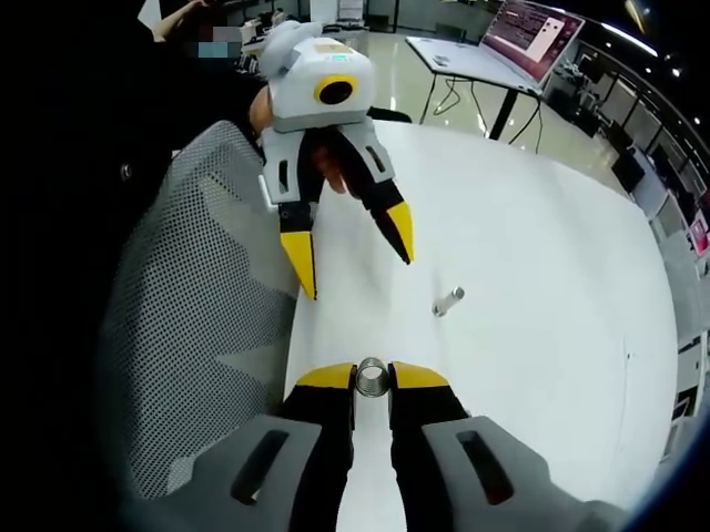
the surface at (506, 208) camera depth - 0.324 metres
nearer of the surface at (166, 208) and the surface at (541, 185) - The surface at (166, 208)
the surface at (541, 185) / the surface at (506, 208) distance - 0.157 metres
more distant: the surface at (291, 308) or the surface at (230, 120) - The surface at (291, 308)
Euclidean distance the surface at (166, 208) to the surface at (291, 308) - 0.185 metres
